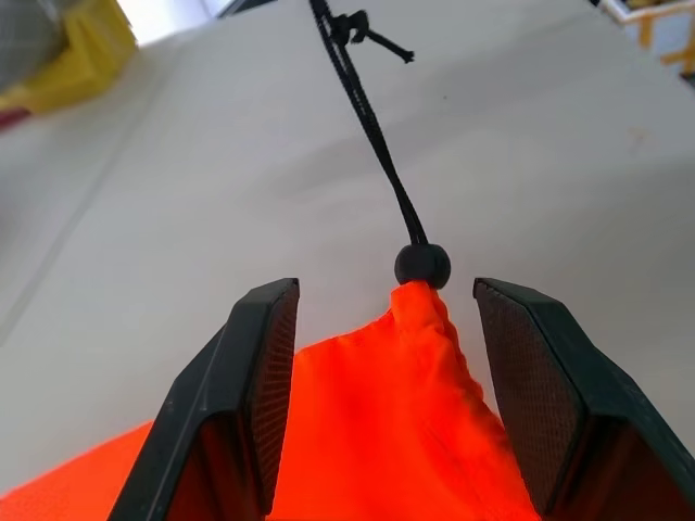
**Who's farther from the camera here, the spot at x=546, y=37 or the spot at x=254, y=344?**
the spot at x=546, y=37

**What is the Euclidean distance between the spot at x=516, y=25 and the spot at x=573, y=389? No need to be exact. Write numbers in words.**
thirty-one centimetres

**I'd like the distance from the camera to the spot at x=573, y=389. No need to be exact. Write numbers in words.**
six centimetres

